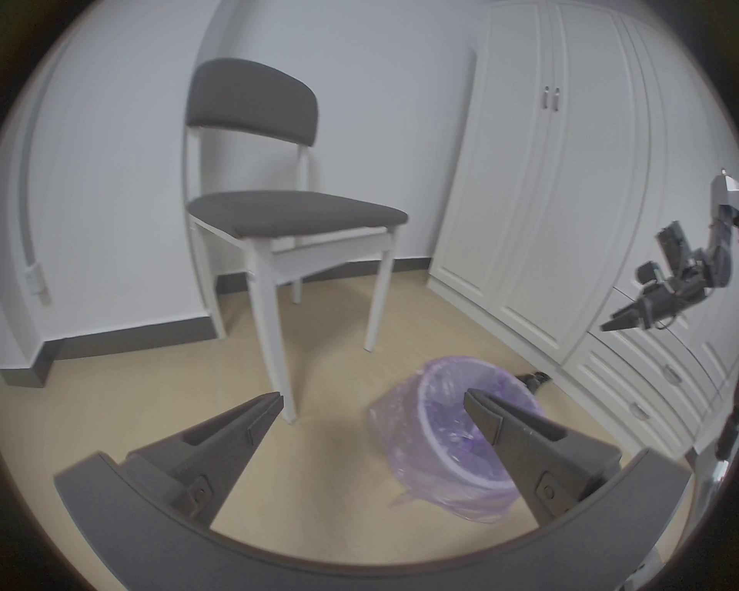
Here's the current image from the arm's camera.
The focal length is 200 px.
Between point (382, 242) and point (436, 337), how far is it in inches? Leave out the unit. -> 19.9
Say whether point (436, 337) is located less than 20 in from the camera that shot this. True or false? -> False.
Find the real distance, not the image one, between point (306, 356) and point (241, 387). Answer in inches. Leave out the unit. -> 8.1
